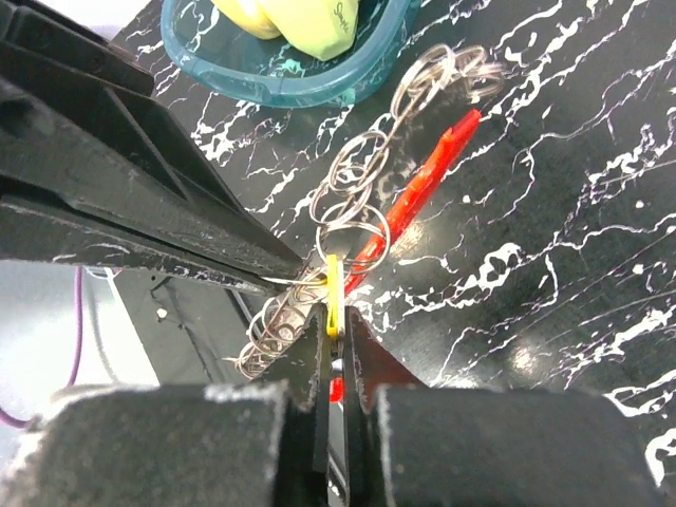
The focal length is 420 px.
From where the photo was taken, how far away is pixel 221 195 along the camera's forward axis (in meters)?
0.136

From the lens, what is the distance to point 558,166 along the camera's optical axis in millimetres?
332

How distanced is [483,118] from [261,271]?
0.304m

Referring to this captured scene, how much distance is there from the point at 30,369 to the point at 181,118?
1.201 ft

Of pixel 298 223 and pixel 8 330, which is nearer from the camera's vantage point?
pixel 298 223

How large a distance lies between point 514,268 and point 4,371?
0.626 m

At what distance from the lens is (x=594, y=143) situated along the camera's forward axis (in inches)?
12.78

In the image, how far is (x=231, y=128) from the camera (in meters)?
0.458

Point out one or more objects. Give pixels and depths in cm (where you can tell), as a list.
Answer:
- rings (359, 185)
- yellow-headed key (334, 285): 10.9 cm

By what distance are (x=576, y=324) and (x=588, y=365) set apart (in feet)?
0.101

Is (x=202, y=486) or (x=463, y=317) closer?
(x=202, y=486)

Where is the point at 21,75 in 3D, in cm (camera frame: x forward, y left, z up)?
(10.7, 8.4, 4.8)

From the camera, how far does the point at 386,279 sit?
1.210 ft

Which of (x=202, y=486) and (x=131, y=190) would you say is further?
(x=131, y=190)

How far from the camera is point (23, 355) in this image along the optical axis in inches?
20.54

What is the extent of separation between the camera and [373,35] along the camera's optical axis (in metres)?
0.315

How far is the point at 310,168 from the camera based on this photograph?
41.4 cm

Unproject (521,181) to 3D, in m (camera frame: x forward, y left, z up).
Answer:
(0.340, -0.148, 0.064)
